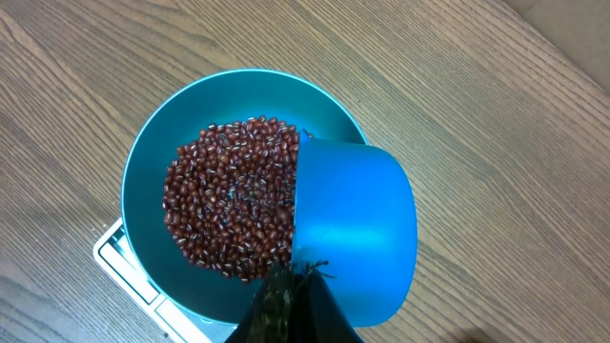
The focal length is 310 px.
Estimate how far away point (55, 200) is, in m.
0.290
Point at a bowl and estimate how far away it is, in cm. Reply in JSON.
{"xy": [240, 94], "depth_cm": 23.1}
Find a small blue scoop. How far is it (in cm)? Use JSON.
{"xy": [355, 208], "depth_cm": 11.3}
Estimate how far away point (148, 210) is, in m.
0.217
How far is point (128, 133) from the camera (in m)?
0.300
